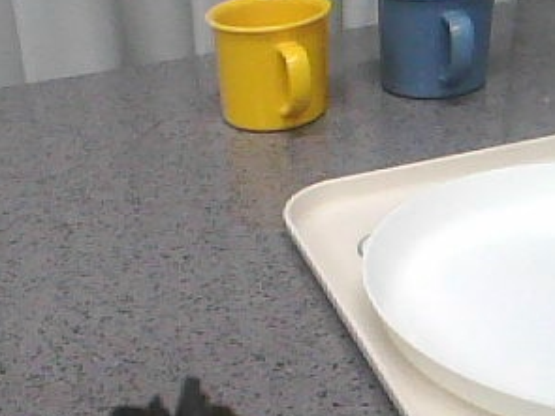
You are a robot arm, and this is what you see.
how much behind point (348, 256) is point (429, 132)
(in mm) 126 mm
camera to point (411, 64) distance pls
(in mm) 610 mm
In this picture, how far from the camera is point (437, 349)? (in mm) 371 mm
Would point (493, 174) be more than 300 mm from the camera in this shot? (yes/no) yes
